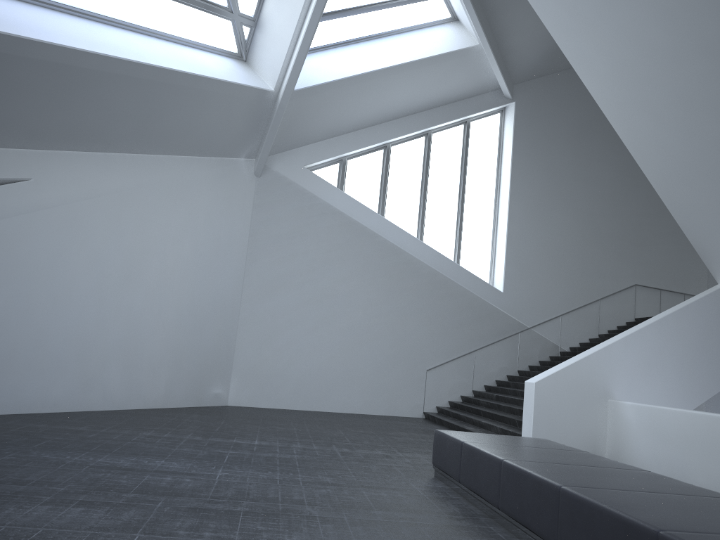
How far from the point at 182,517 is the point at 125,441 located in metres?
3.67

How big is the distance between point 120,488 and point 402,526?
2.51 m

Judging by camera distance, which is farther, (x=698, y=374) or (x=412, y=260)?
(x=412, y=260)

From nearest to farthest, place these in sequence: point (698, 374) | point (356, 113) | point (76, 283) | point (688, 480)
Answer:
point (688, 480) → point (76, 283) → point (698, 374) → point (356, 113)

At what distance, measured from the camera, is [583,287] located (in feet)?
63.6

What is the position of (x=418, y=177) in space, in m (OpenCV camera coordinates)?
(1.70, -2.67, 18.04)

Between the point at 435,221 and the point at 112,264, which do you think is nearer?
the point at 112,264

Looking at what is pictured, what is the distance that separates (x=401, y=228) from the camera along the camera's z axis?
16956mm

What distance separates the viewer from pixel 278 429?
36.1 ft

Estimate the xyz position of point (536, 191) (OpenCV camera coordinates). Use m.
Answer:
(5.36, -2.38, 18.96)

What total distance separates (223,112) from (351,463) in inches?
315

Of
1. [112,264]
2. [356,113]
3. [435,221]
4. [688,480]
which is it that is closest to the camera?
[688,480]

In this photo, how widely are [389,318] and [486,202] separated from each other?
5.12 m

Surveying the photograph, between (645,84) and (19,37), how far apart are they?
369 inches

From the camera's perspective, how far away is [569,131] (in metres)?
19.7

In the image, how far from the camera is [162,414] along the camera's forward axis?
1151 centimetres

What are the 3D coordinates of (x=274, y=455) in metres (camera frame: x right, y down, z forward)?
(-1.12, 2.42, 8.15)

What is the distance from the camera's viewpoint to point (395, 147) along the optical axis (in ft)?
58.5

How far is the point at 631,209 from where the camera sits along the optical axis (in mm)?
20516

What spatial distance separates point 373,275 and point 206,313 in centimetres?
467

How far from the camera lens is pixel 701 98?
9.29 meters

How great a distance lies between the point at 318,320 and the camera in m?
15.7

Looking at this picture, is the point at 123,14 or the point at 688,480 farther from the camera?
the point at 123,14
